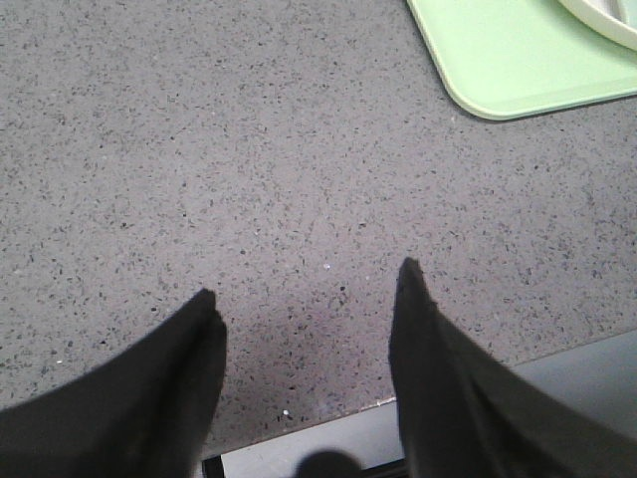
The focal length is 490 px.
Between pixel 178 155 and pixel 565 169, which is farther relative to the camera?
pixel 565 169

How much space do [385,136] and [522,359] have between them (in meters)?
0.155

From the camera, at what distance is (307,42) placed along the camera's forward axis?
343 mm

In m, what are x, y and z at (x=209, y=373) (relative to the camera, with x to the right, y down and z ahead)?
(-0.024, 0.034, 0.106)

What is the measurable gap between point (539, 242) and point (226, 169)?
7.70 inches

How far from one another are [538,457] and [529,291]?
24.2 cm

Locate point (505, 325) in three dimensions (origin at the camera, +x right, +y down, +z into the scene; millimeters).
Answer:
(104, 61, 275)

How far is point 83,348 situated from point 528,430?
0.236 meters

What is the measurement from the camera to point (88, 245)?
269mm

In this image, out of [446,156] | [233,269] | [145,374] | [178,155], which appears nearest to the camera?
[145,374]

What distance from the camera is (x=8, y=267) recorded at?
0.260 meters

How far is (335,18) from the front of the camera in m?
0.354

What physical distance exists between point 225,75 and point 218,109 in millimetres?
27

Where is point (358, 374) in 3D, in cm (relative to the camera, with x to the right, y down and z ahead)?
(2.1, 8.3, 25.6)

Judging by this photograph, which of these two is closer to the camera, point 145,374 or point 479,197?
point 145,374

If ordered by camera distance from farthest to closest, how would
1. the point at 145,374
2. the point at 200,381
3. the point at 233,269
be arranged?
the point at 233,269
the point at 200,381
the point at 145,374

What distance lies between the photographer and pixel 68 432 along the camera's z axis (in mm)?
63

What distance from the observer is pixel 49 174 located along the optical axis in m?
0.283

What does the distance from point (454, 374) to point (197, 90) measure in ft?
0.905

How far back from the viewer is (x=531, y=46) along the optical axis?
360 mm

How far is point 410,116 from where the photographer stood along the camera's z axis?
0.327 meters

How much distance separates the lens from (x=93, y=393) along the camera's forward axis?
2.87 inches

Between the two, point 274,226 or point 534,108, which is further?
point 534,108
